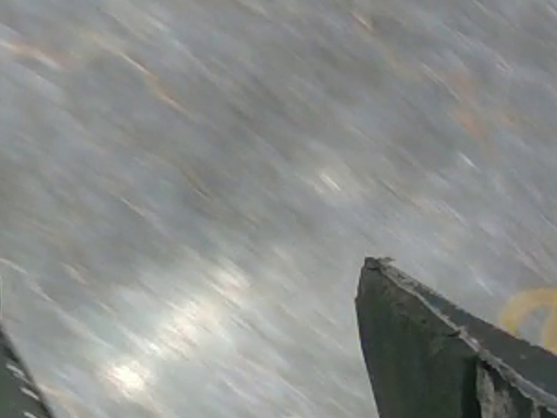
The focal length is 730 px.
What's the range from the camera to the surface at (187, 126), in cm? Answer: About 43.8cm.
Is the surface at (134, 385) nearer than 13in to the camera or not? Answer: Nope.
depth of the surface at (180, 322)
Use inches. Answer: About 16.6in.
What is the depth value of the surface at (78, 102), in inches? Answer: About 18.2in.
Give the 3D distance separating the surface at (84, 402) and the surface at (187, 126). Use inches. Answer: About 7.1in.
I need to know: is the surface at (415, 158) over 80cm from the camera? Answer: Nope.
